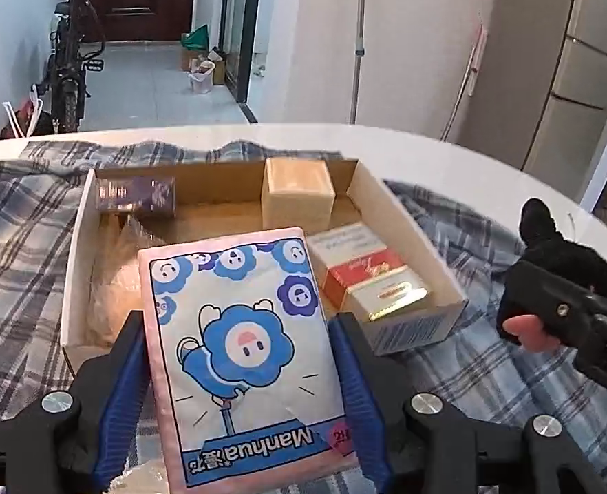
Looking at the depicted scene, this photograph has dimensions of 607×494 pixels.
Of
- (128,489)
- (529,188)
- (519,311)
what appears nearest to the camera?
(128,489)

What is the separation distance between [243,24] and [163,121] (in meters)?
0.785

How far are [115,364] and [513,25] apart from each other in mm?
1954

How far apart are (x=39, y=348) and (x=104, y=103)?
2493mm

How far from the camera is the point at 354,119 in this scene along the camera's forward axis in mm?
1626

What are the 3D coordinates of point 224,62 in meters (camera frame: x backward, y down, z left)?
(-2.740, -1.296, 0.531)

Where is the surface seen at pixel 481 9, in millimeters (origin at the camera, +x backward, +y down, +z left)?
(-1557, -1021, -837)

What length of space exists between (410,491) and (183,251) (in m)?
0.082

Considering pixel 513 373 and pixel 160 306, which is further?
pixel 513 373

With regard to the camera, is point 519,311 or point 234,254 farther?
point 519,311

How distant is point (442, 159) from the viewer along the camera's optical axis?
1.826 ft

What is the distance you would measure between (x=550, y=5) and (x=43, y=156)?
1784 mm

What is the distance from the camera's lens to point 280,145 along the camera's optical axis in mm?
497

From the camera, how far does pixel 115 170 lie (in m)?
0.311

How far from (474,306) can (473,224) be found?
0.307ft

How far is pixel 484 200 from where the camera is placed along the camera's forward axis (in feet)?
1.602

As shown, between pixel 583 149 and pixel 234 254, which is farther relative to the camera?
pixel 583 149

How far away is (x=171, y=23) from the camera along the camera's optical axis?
11.258 feet

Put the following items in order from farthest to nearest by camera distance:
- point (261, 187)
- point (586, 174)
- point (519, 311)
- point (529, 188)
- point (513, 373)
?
1. point (586, 174)
2. point (529, 188)
3. point (261, 187)
4. point (513, 373)
5. point (519, 311)

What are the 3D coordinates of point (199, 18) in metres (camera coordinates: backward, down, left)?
(-3.233, -1.988, 0.860)

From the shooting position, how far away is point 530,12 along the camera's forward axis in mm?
1382

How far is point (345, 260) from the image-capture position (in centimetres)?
29.5

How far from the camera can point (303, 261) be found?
0.119 meters
